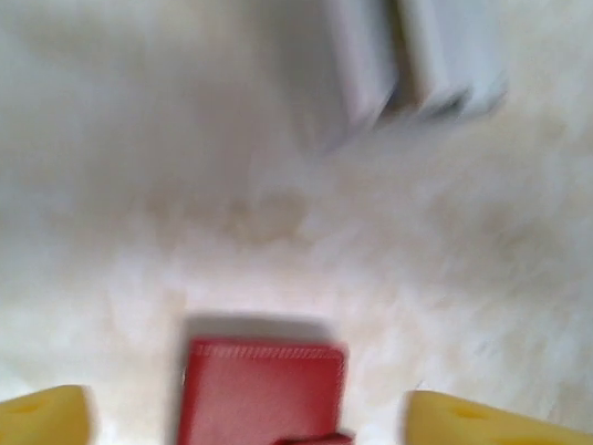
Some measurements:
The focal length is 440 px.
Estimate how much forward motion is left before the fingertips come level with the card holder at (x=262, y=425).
~6.1 cm

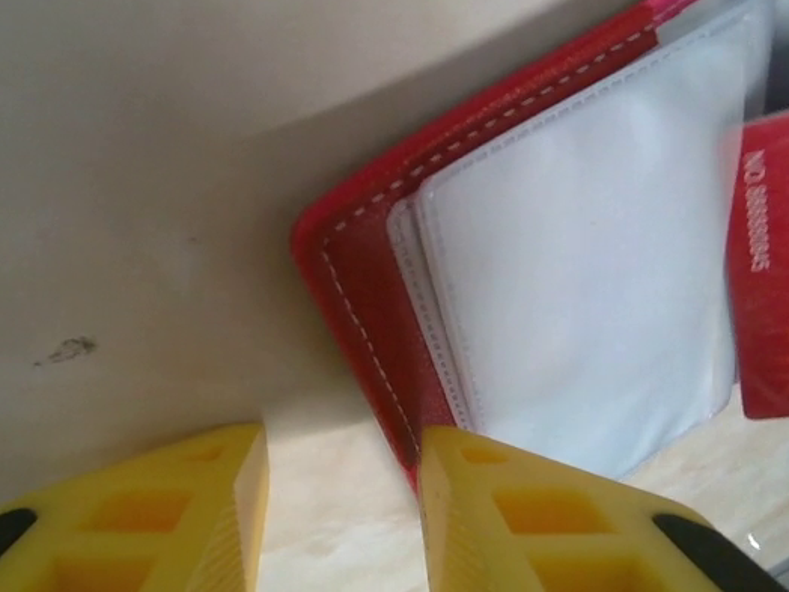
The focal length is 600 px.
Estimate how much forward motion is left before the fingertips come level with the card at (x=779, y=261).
~2.1 cm

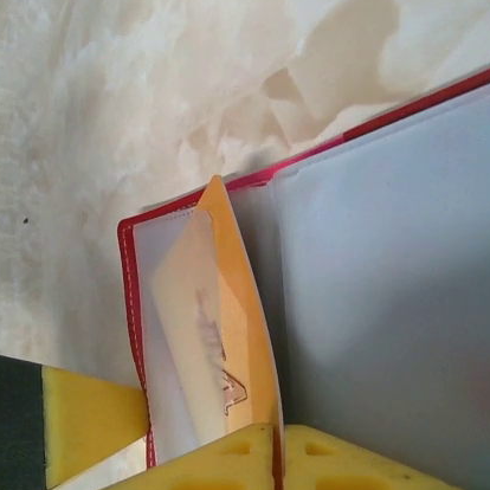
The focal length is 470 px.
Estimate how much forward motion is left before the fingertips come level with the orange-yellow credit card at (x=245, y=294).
~2.6 cm

